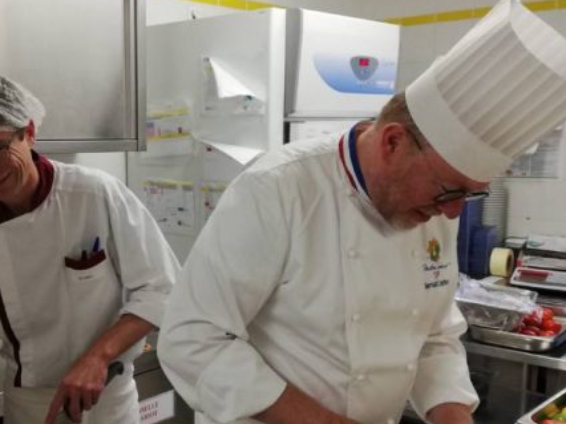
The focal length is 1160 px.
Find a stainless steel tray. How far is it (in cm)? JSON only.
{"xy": [522, 339], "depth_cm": 343.5}
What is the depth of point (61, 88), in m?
2.87
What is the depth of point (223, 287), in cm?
202.6
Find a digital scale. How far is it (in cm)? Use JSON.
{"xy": [550, 274], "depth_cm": 396.3}
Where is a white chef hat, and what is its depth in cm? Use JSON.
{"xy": [498, 91], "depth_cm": 188.8}
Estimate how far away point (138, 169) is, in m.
3.72
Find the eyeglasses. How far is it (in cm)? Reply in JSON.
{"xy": [447, 190], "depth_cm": 191.5}
